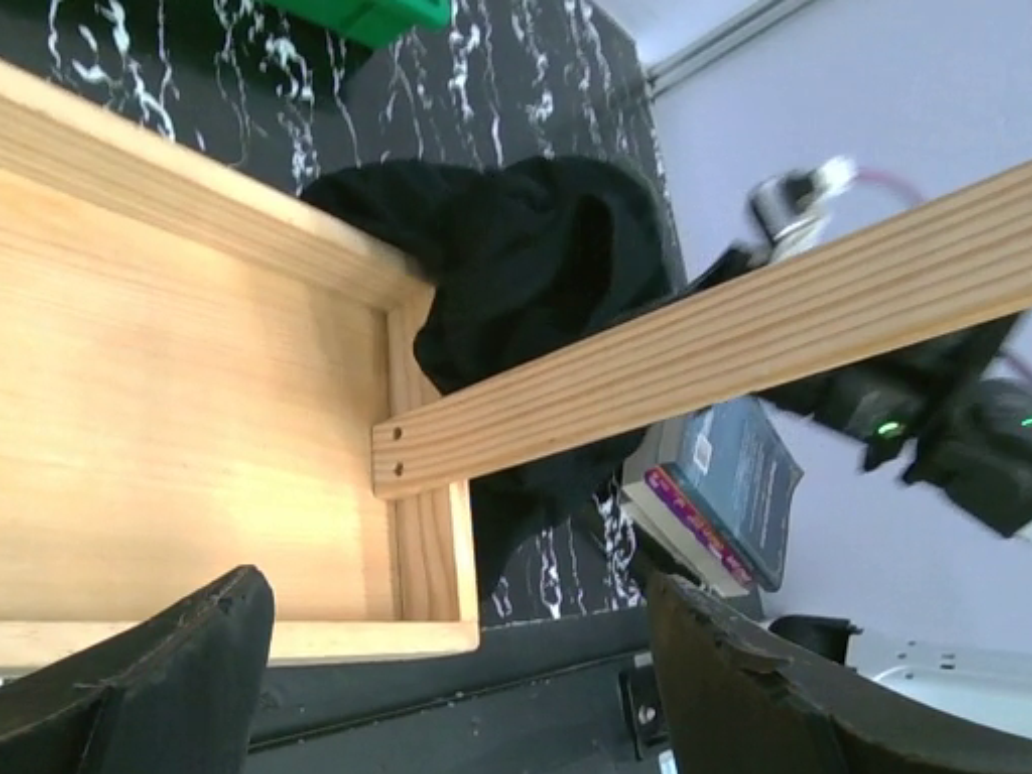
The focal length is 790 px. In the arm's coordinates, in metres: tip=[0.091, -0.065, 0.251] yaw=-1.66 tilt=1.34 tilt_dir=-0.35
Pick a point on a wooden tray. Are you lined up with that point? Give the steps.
Wooden tray: at (117, 363)
Going straight down, the gripper lands at: (10, 685)
Error right in the picture ≈ 0.018 m
Error up in the picture ≈ 0.149 m
Picture right, in the arm's axes = (cos(yaw), sin(yaw)) = (cos(-1.66), sin(-1.66)) = (-0.089, -0.996)
Picture up, in the arm's axes = (-sin(yaw), cos(yaw)) = (0.996, -0.089)
Move = error right · picture right + error up · picture up = 0.018 · (-0.089, -0.996) + 0.149 · (0.996, -0.089) = (0.147, -0.031) m
Target = tip + move = (0.091, -0.065) + (0.147, -0.031) = (0.238, -0.096) m
Length of the move = √(0.147² + (-0.031)²) = 0.150 m
Lined up (within 0.02 m)? 0.150 ≥ 0.02, so no
